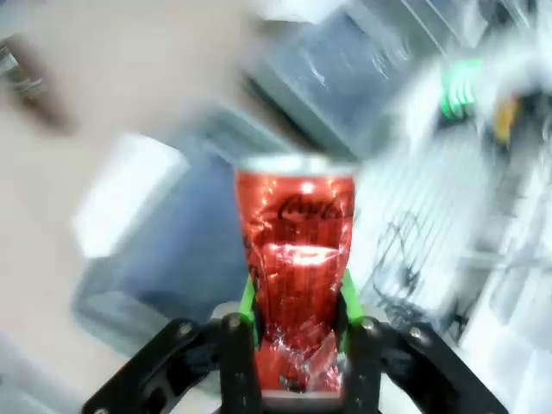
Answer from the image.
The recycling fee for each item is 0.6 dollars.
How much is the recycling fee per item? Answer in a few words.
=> 0.6 dollars
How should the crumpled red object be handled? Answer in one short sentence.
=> Grip it gently but firmly, since its dented metal sides can crush further.
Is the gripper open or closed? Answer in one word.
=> Closed
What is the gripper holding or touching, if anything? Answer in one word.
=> Can
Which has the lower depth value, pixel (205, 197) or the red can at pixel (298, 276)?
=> the red can at pixel (298, 276)
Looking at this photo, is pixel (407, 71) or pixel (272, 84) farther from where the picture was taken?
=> pixel (407, 71)
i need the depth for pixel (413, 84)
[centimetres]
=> around 41.6 centimetres
